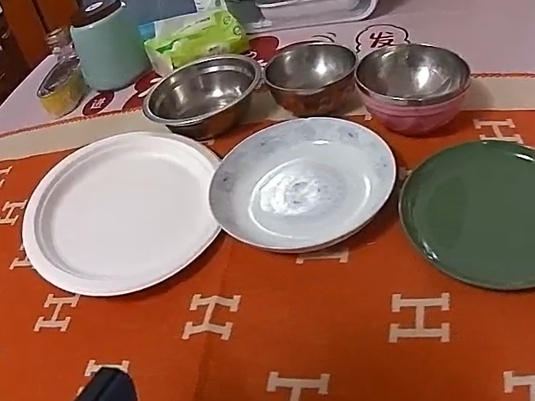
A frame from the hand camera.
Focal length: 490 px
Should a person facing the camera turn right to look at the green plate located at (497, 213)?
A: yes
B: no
B
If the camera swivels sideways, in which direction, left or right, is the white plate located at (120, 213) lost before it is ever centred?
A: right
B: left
A
